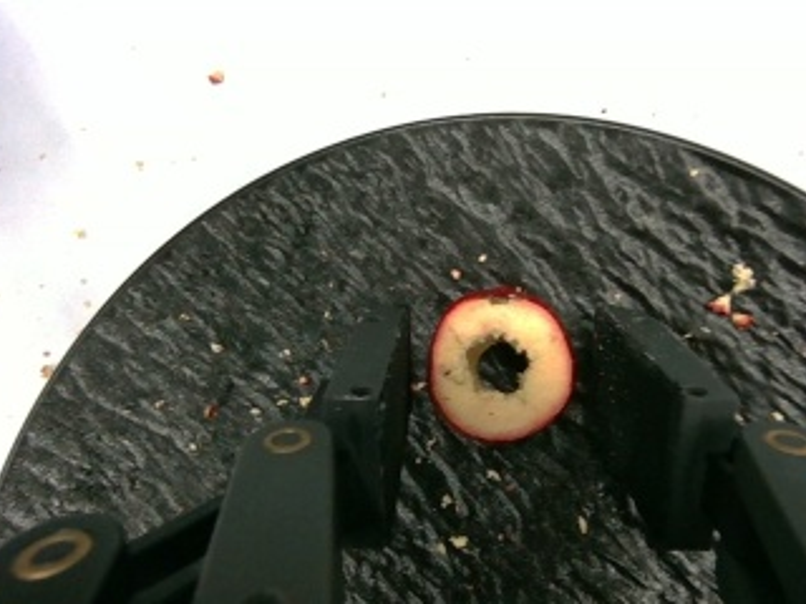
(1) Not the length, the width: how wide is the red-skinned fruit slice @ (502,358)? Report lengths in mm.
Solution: 26 millimeters
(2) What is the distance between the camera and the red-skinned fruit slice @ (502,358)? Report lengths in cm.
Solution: 10.3 centimeters
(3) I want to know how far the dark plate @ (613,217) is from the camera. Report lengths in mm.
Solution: 113 millimeters
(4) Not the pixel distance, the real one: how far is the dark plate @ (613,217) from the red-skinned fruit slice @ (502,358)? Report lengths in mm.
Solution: 38 millimeters
